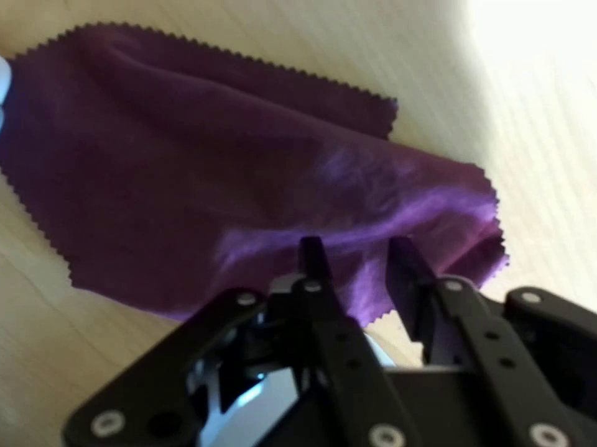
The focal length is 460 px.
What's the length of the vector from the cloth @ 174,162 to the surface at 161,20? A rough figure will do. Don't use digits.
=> forty-eight millimetres
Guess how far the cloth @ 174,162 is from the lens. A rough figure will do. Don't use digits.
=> one hundred sixty-eight millimetres
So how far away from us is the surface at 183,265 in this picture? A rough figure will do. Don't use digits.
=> one hundred eighty-three millimetres
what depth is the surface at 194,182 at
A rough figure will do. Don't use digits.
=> one hundred seventy-one millimetres
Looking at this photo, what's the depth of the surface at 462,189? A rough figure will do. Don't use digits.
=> one hundred seventy millimetres
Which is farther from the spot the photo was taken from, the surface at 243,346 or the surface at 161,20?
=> the surface at 161,20
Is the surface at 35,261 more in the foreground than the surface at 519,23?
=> no
